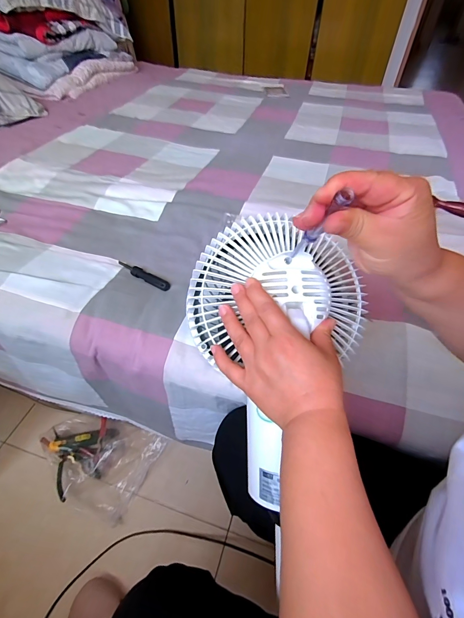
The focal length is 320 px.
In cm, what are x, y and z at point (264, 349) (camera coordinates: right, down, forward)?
(3.1, 3.9, 29.9)

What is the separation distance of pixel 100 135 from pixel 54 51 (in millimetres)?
589

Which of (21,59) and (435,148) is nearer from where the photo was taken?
(435,148)

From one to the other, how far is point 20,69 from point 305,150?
3.670 ft

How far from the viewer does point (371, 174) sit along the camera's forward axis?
22.2cm

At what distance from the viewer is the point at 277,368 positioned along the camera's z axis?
0.286 meters

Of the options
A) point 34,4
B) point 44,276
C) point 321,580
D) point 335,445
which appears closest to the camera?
point 321,580

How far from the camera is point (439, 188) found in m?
0.864

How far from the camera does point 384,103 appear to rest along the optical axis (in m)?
1.403

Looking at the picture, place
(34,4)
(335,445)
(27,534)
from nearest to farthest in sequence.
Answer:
(335,445)
(27,534)
(34,4)

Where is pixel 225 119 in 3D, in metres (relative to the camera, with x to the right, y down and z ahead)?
(-0.023, -0.706, 1.177)

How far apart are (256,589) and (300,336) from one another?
1.783 feet

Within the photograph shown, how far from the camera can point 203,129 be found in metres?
1.098

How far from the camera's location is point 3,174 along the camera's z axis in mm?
814

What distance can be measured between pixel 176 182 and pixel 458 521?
0.823 metres

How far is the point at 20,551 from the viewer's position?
0.616m

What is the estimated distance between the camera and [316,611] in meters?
0.171

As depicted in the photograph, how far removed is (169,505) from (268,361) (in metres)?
0.576

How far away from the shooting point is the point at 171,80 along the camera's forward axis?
1.527 meters

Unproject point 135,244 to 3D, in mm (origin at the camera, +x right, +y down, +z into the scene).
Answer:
(-196, -131, 642)

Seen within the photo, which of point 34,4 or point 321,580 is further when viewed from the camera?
point 34,4

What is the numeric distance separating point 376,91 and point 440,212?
45.44 inches

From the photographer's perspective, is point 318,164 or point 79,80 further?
point 79,80
